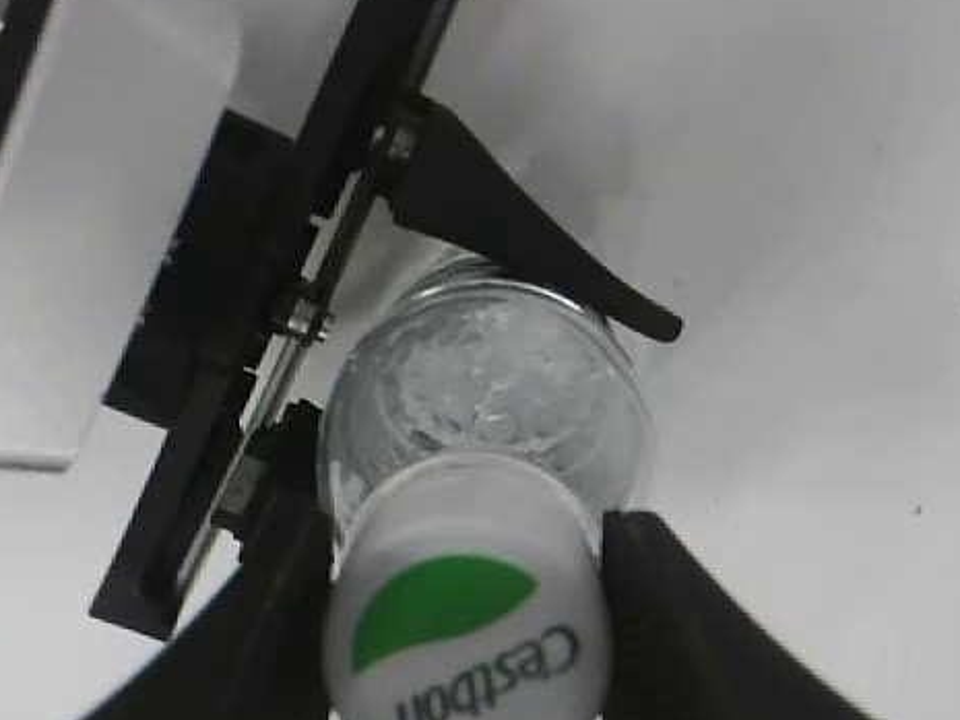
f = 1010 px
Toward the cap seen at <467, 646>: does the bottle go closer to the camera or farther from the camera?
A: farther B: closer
B
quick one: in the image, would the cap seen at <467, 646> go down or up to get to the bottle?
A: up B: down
A
